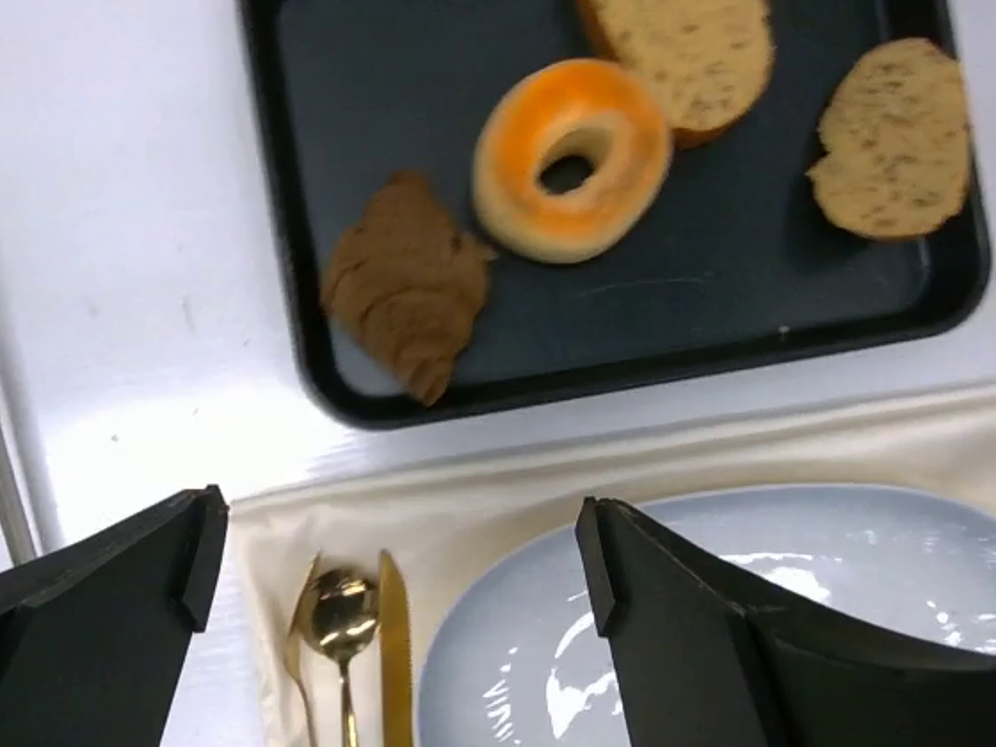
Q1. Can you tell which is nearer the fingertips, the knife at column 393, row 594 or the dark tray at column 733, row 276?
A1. knife

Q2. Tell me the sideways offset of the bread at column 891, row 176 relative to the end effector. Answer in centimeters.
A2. 22.2 right

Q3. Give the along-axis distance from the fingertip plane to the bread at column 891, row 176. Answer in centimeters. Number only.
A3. 21.9

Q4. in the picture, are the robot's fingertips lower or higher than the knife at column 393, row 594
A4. higher

